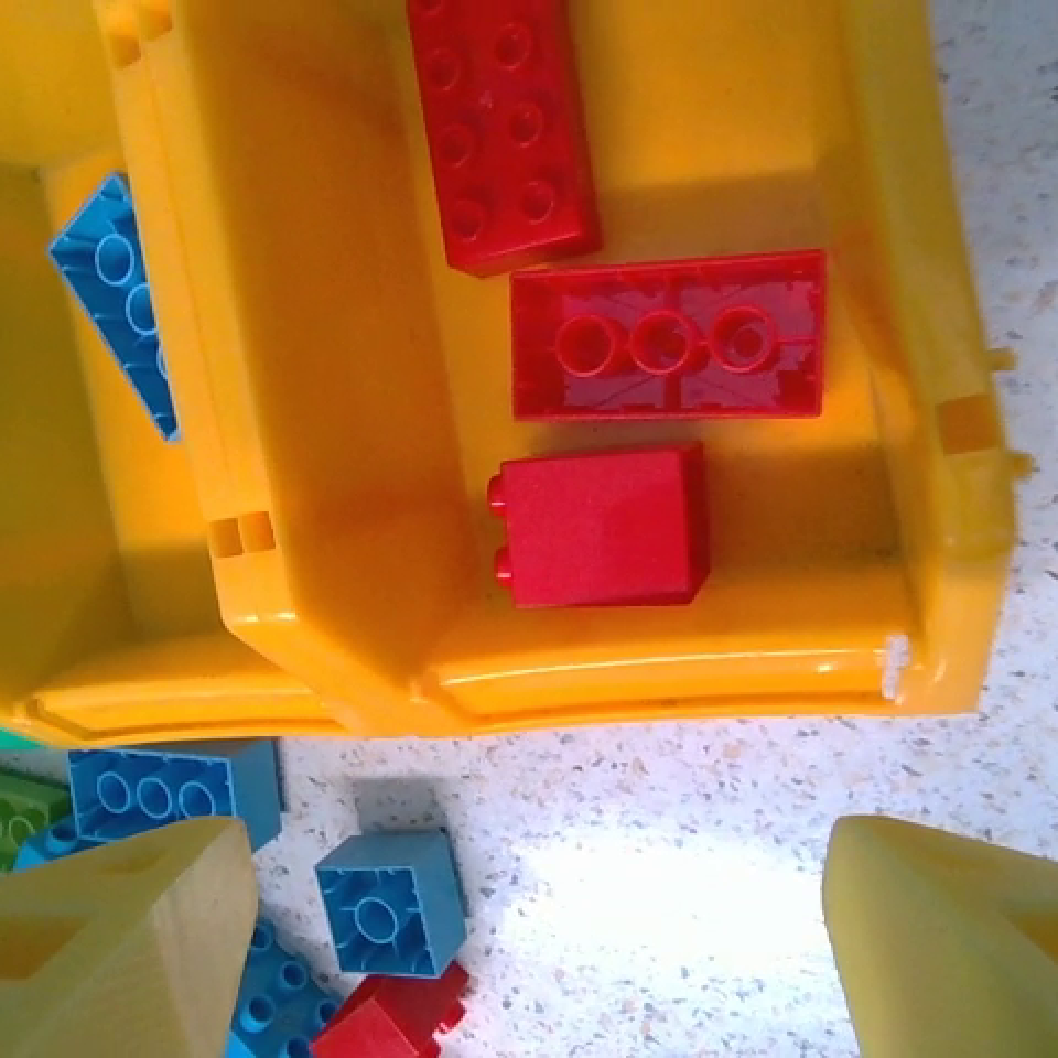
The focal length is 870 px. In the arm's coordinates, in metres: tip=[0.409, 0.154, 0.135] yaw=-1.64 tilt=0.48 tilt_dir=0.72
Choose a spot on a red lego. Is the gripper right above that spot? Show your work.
Red lego: at (503, 109)
Spot straight below the gripper: (677, 667)
Error right in the image ≈ -0.041 m
Error up in the image ≈ 0.113 m
Image right, in the arm's axes = (cos(yaw), sin(yaw)) = (cos(-1.64), sin(-1.64)) = (-0.069, -0.998)
Image up, in the arm's axes = (-sin(yaw), cos(yaw)) = (0.998, -0.069)
Move = error right × image right + error up × image up = -0.041 × (-0.069, -0.998) + 0.113 × (0.998, -0.069) = (0.116, 0.033) m
Goal = tip + move = (0.409, 0.154) + (0.116, 0.033) = (0.525, 0.187) m
Distance to move = √(0.116² + 0.033²) = 0.121 m
Lined up (within 0.02 m)? 0.121 ≥ 0.02, so no
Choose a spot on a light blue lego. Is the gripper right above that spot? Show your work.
Light blue lego: at (391, 887)
Spot straight below the gripper: (677, 667)
Error right in the image ≈ -0.082 m
Error up in the image ≈ -0.077 m
Image right, in the arm's axes = (cos(yaw), sin(yaw)) = (cos(-1.64), sin(-1.64)) = (-0.069, -0.998)
Image up, in the arm's axes = (-sin(yaw), cos(yaw)) = (0.998, -0.069)
Move = error right × image right + error up × image up = -0.082 × (-0.069, -0.998) + (-0.077) × (0.998, -0.069) = (-0.071, 0.087) m
Goal = tip + move = (0.409, 0.154) + (-0.071, 0.087) = (0.338, 0.241) m
Distance to move = √((-0.071)² + 0.087²) = 0.112 m
Lined up (within 0.02 m)? 0.112 ≥ 0.02, so no
